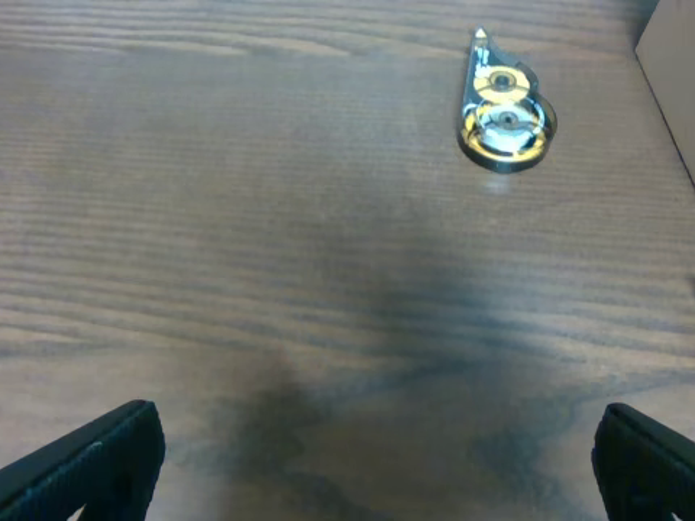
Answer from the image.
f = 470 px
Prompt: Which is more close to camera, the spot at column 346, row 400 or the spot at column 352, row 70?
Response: the spot at column 346, row 400

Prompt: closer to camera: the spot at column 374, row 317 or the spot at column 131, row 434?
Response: the spot at column 131, row 434

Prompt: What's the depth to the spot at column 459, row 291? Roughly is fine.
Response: 0.20 metres

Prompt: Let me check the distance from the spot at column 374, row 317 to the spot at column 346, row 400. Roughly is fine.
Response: 0.04 metres

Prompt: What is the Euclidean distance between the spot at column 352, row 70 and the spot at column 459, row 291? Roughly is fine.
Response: 0.15 metres

